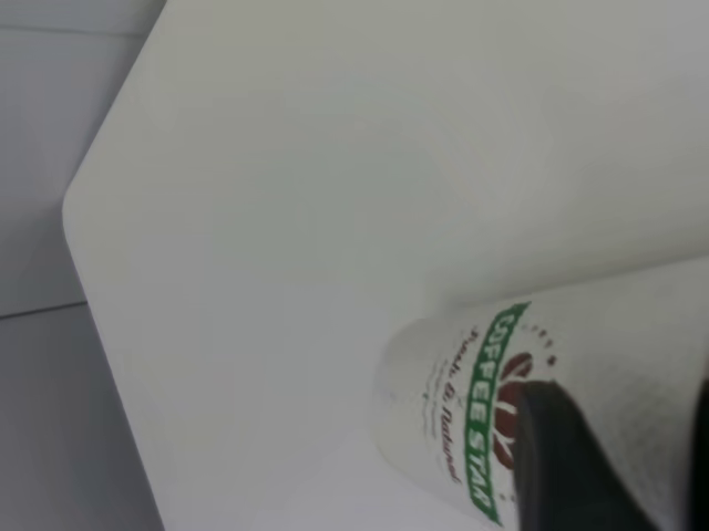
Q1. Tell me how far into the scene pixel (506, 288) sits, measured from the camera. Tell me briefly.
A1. 25.1 cm or so.

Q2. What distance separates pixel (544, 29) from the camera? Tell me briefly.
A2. It's about 22.4 cm away.

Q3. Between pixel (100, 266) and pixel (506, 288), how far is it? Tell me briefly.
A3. About 35.1 cm.

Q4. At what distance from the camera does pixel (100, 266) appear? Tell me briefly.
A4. Maybe 50.2 cm.

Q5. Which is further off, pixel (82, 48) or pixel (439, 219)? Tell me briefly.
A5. Farther: pixel (82, 48)

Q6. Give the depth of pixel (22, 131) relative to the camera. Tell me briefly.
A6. I'd say 47.6 cm.

